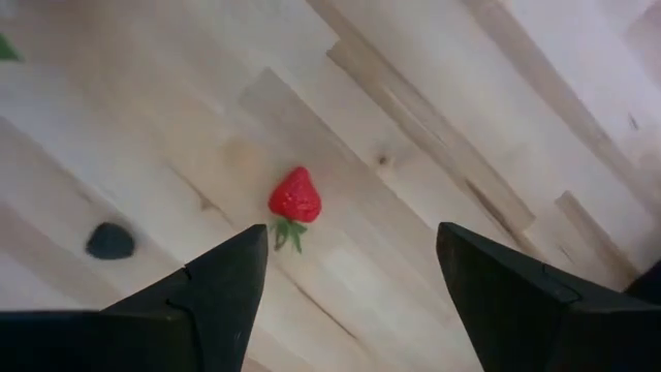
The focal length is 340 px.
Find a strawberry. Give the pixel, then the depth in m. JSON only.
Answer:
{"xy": [294, 196], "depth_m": 0.200}

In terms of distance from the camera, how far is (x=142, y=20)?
0.199 m

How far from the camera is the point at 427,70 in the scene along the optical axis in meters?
0.214

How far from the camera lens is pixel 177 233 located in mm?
224

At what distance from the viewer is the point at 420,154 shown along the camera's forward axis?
0.735 feet

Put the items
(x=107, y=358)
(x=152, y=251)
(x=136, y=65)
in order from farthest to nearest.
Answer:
(x=152, y=251) → (x=136, y=65) → (x=107, y=358)

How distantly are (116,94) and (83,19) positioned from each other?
0.149ft

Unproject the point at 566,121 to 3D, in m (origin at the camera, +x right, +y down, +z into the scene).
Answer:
(0.159, -0.042, 0.225)

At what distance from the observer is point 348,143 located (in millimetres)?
220

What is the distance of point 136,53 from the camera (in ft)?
0.662

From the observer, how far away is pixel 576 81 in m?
0.220

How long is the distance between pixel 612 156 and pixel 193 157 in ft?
0.928

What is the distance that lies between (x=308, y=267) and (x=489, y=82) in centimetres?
17.2

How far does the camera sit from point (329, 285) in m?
0.237

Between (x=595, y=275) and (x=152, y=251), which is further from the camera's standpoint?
(x=595, y=275)

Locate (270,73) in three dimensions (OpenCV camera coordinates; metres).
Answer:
(-0.037, -0.068, 0.209)

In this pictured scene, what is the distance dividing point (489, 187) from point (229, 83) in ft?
0.604

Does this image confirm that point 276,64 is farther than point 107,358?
Yes
